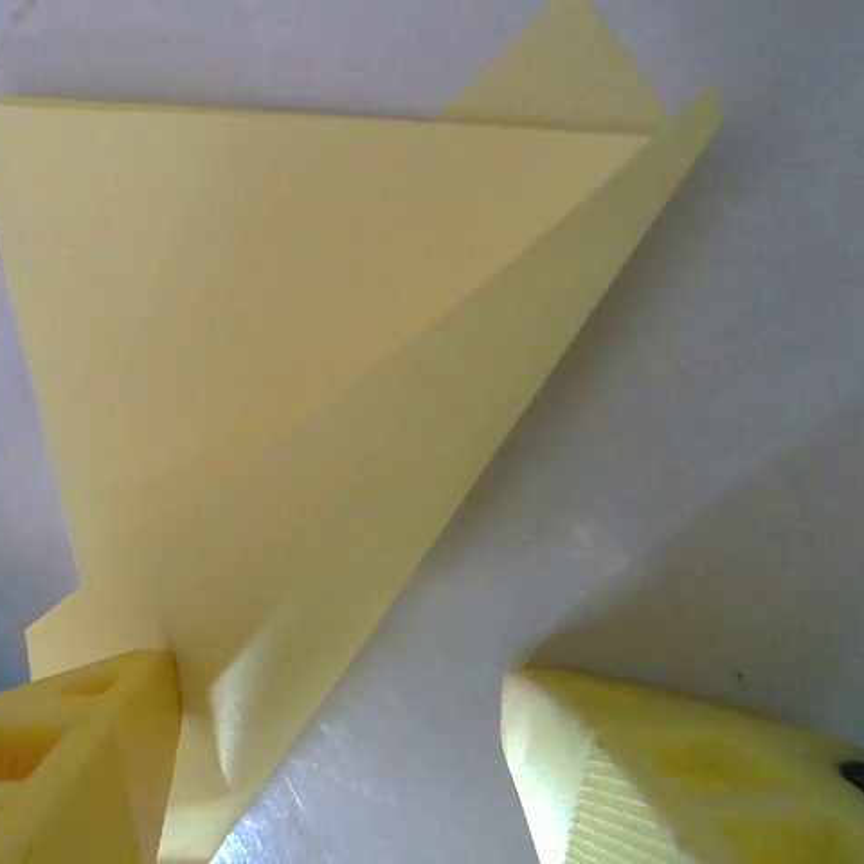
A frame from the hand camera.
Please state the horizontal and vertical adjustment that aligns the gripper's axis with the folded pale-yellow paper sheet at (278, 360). left by 1 cm; up by 4 cm
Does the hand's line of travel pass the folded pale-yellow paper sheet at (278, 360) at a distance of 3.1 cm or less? no
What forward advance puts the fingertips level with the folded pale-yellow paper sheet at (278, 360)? 1 cm
